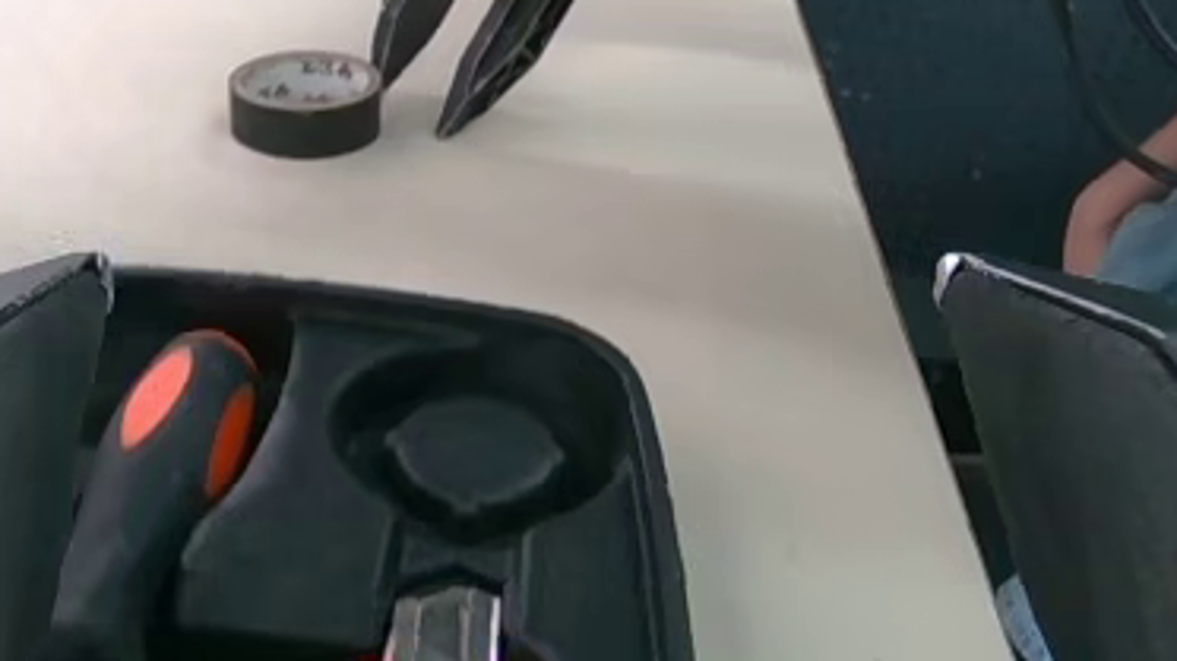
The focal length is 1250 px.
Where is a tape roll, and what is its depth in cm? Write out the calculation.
Location: (305, 105)
Endpoints: (232, 105), (381, 105)
Apparent span = 381 - 232 = 149 px
Physical span ~ 4.9 cm
Depth = focal length * physical span / apparent span = 1250 * 4.9 / 149 = 41.1 cm
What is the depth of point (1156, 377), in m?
0.075
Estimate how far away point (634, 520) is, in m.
0.225
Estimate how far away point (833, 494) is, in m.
0.268
